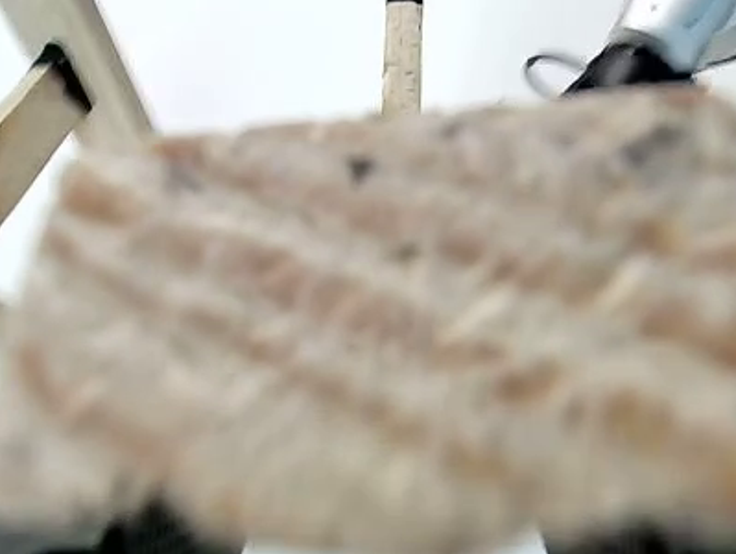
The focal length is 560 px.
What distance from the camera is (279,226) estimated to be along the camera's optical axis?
0.056 m

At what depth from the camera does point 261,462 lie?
0.051 metres

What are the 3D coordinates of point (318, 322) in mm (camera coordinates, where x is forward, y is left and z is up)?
(54, 5, -4)

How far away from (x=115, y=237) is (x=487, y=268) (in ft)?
0.127

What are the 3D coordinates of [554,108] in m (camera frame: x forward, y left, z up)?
(0.063, -0.021, 0.019)

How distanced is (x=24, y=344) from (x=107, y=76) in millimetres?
191

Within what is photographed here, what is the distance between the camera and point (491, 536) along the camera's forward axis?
4.8 centimetres

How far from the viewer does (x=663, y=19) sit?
267 millimetres

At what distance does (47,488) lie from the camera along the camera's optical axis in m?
0.052

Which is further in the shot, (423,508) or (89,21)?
(89,21)

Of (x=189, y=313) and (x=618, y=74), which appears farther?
(x=618, y=74)

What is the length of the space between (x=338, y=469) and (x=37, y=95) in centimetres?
20.5

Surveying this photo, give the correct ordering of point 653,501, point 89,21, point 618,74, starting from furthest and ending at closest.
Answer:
point 618,74 → point 89,21 → point 653,501

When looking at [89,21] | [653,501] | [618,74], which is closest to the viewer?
[653,501]

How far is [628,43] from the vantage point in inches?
10.72

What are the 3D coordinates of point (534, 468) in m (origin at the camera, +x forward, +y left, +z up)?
(0.049, -0.015, -0.017)

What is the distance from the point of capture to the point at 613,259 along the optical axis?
0.173 ft

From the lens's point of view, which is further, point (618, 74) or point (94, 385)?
point (618, 74)

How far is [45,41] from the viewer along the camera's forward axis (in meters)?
0.212

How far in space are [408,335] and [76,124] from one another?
0.215 m

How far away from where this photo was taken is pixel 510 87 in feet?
1.461

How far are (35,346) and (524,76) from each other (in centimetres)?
46.0
